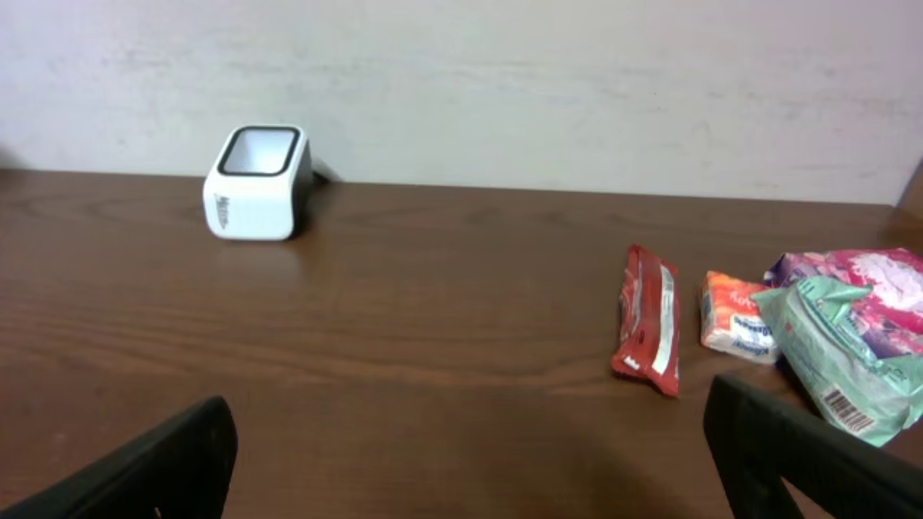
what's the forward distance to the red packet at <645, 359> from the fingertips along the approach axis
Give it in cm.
Approximately 19.1 cm.

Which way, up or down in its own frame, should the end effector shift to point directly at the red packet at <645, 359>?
To aim directly at the red packet at <645, 359>, the end effector must shift, in its own frame, down.

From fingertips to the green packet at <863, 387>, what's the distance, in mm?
Something like 299 mm.

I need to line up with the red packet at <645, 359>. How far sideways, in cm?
Around 12.8 cm to the right.

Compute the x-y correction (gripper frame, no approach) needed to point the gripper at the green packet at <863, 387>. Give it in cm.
It's 23.7 cm to the right and 11.1 cm down in the gripper's frame.

